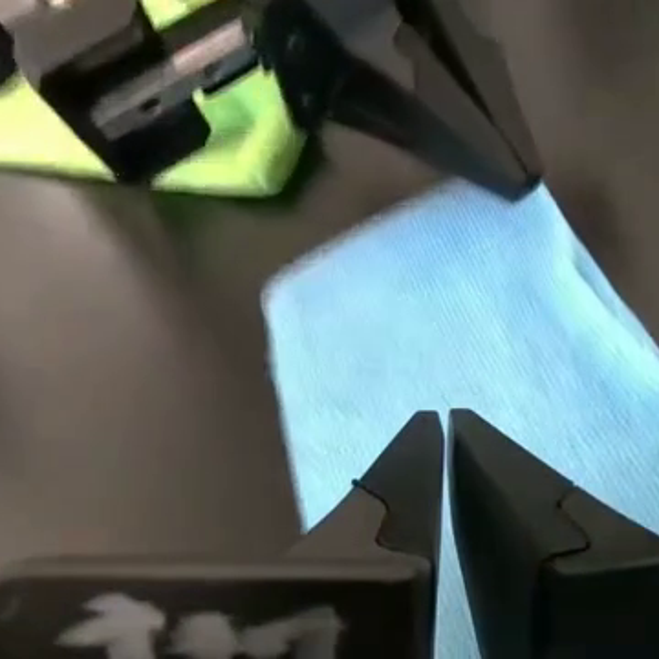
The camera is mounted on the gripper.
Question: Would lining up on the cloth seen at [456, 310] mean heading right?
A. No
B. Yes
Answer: B.

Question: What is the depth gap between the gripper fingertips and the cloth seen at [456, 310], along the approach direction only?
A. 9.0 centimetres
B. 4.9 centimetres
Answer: A.

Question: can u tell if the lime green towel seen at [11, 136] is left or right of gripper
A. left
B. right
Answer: A.

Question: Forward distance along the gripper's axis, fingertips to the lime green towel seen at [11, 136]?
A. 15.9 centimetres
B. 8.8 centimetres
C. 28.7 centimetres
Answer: C.

